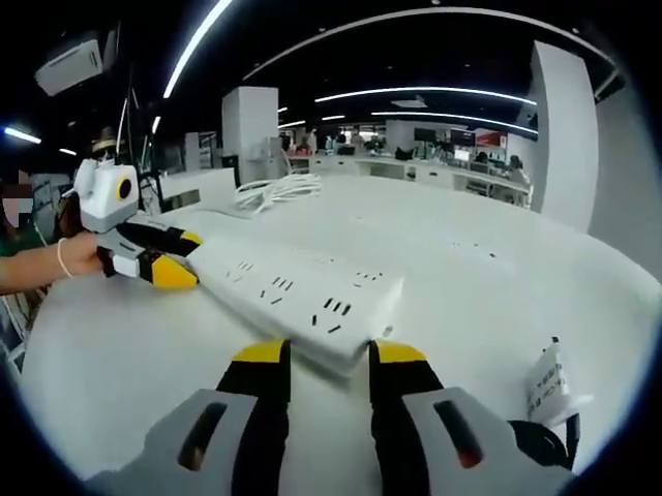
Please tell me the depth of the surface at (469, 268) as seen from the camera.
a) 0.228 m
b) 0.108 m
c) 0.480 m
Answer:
a
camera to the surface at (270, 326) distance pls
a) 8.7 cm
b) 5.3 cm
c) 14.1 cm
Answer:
c
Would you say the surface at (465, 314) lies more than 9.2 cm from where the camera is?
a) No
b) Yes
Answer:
b
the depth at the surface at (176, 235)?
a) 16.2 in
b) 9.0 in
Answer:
b
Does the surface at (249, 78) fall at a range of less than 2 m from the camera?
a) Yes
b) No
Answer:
b
